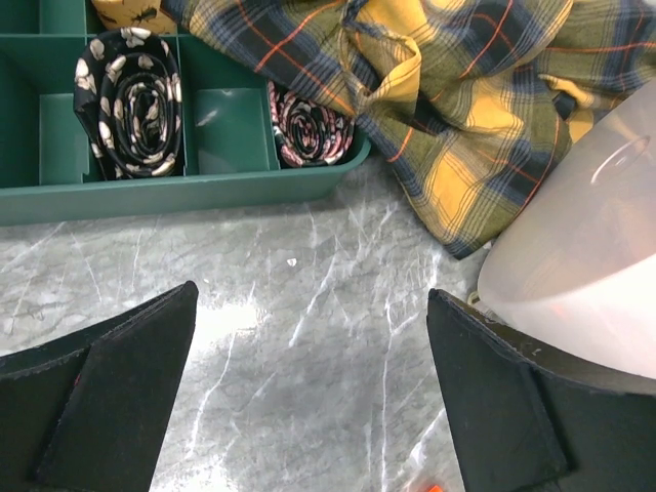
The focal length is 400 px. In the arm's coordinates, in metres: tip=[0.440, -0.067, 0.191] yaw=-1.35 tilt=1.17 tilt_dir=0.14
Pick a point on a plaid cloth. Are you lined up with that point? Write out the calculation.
Plaid cloth: at (475, 92)
Where the gripper would land if lowered straight down: (281, 331)
Error right in the picture ≈ 0.145 m
Error up in the picture ≈ 0.189 m
Picture right, in the arm's axes = (cos(yaw), sin(yaw)) = (cos(-1.35), sin(-1.35)) = (0.219, -0.976)
Picture up, in the arm's axes = (-sin(yaw), cos(yaw)) = (0.976, 0.219)
Move = error right × picture right + error up × picture up = 0.145 × (0.219, -0.976) + 0.189 × (0.976, 0.219) = (0.216, -0.100) m
Target = tip + move = (0.440, -0.067) + (0.216, -0.100) = (0.656, -0.167) m
Distance to move = √(0.216² + (-0.100)²) = 0.238 m
Lined up (within 0.02 m)? 0.238 ≥ 0.02, so no
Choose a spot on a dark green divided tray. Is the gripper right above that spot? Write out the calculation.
Dark green divided tray: at (35, 142)
Where the gripper would land if lowered straight down: (281, 331)
Error right in the picture ≈ -0.197 m
Error up in the picture ≈ 0.136 m
Picture right, in the arm's axes = (cos(yaw), sin(yaw)) = (cos(-1.35), sin(-1.35)) = (0.219, -0.976)
Picture up, in the arm's axes = (-sin(yaw), cos(yaw)) = (0.976, 0.219)
Move = error right × picture right + error up × picture up = -0.197 × (0.219, -0.976) + 0.136 × (0.976, 0.219) = (0.090, 0.222) m
Target = tip + move = (0.440, -0.067) + (0.090, 0.222) = (0.530, 0.155) m
Distance to move = √(0.090² + 0.222²) = 0.240 m
Lined up (within 0.02 m)? 0.240 ≥ 0.02, so no
